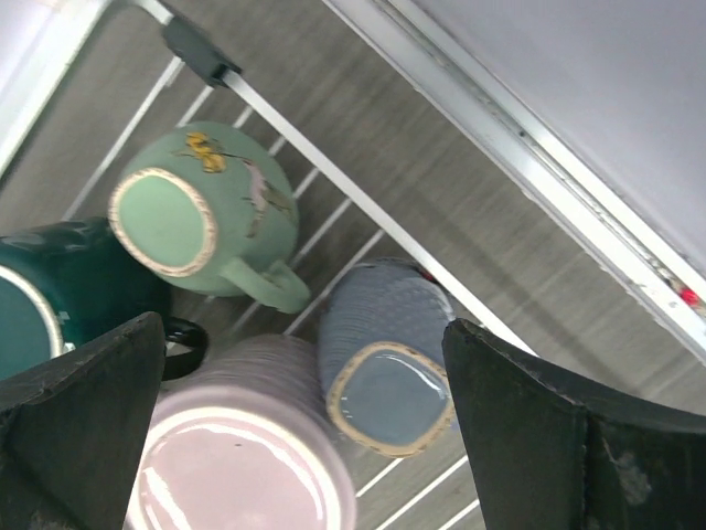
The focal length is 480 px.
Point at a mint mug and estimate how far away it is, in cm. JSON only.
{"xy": [202, 201], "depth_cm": 19.8}
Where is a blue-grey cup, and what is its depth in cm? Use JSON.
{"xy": [391, 314], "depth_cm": 18.1}
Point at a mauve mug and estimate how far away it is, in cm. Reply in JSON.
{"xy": [241, 466], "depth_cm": 18.9}
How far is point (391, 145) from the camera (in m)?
0.28
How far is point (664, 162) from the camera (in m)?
0.25
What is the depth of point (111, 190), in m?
0.32
